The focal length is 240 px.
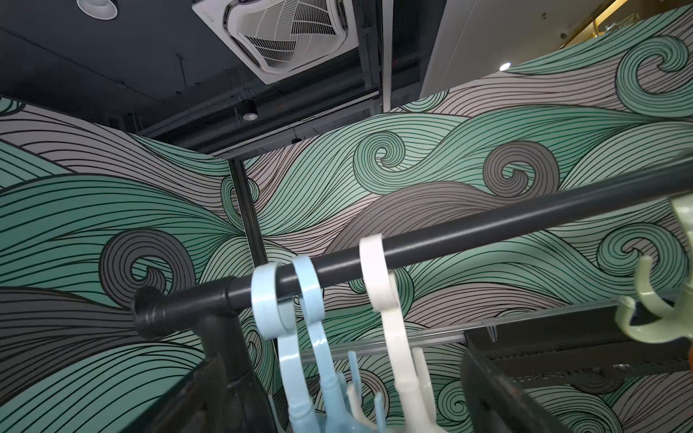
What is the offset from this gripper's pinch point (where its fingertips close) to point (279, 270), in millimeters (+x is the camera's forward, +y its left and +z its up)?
(64, 41, 20)

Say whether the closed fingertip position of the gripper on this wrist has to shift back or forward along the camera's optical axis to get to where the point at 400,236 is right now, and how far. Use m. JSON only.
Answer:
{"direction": "forward", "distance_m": 0.052}

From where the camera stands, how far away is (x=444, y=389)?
0.642 metres

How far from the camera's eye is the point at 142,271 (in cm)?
38.8

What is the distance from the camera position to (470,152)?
595 mm

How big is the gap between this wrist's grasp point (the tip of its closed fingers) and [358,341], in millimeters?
633

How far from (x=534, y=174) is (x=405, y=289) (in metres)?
0.405

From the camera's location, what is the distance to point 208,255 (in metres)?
0.529

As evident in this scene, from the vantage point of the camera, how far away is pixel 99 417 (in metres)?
0.298

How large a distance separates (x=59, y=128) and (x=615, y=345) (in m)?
0.926

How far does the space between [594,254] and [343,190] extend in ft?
1.997

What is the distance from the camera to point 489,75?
57.1 cm

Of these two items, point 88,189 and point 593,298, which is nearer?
point 88,189

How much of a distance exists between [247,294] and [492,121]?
0.651 m

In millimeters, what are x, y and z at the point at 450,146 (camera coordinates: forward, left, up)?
(601, -269, 174)

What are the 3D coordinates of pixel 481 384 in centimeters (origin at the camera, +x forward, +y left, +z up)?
(7.9, -4.5, -5.0)

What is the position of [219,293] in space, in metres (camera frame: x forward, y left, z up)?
(0.173, 0.087, -0.048)

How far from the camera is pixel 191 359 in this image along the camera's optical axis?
43.2 cm

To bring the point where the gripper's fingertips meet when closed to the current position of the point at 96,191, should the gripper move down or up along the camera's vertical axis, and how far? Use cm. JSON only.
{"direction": "up", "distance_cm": 9.2}

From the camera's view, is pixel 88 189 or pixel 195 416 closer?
pixel 195 416

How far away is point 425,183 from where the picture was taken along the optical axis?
0.617 m

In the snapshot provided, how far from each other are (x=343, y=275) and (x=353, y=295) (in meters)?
0.538

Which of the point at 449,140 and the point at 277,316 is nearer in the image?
the point at 277,316

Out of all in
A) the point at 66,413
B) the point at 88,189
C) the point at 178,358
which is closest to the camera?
the point at 66,413

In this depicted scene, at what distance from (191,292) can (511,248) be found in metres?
0.668

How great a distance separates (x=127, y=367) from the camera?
0.338 meters

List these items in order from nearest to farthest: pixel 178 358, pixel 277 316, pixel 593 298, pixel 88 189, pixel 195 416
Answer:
1. pixel 195 416
2. pixel 277 316
3. pixel 88 189
4. pixel 178 358
5. pixel 593 298
